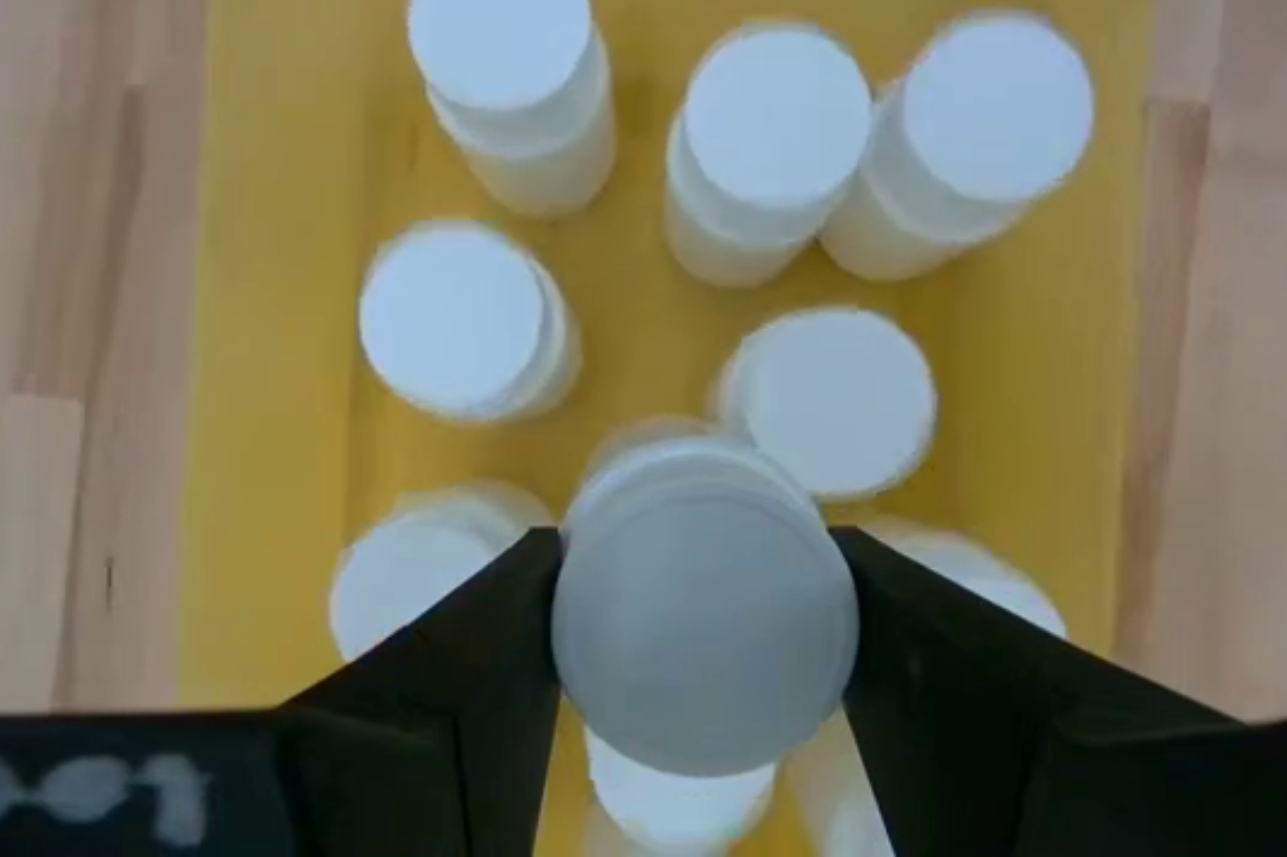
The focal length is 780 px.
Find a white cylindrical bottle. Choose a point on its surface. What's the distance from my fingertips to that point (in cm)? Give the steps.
Where the fingertips would meet: pixel (704, 567), depth ≈ 11.0 cm
White cylindrical bottle: pixel (981, 119), depth ≈ 14.4 cm
Forward = object depth - fingertip depth = 14.4 - 11.0 = 3.4 cm
Right of the fingertips ≈ 5.5 cm
Down from the fingertips ≈ -7.7 cm
Total distance = sqrt(forward^2 + right^2 + down^2) = sqrt(3.4^2 + 5.5^2 + (-7.7)^2) = 10.1 cm
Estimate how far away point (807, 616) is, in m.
0.09
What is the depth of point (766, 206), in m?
0.15
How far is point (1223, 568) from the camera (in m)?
0.21
